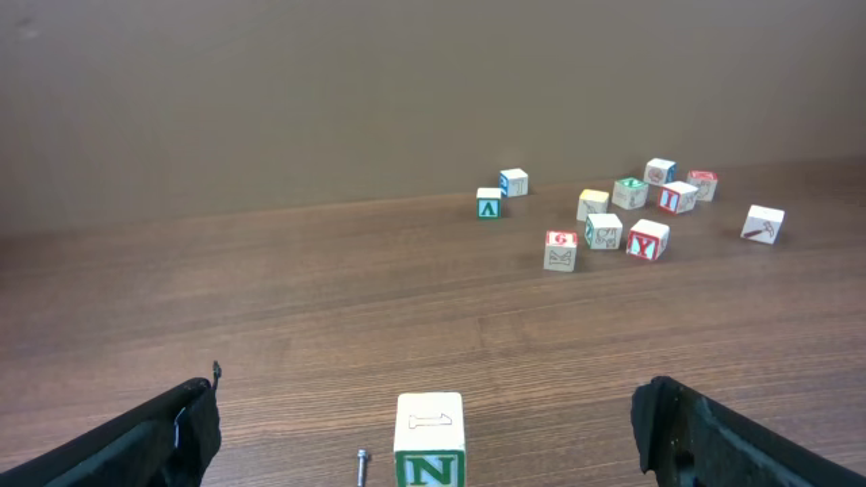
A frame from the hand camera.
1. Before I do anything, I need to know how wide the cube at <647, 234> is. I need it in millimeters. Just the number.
37
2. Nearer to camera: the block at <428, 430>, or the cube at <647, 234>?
block
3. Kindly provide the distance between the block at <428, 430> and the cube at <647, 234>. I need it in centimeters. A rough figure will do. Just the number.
35
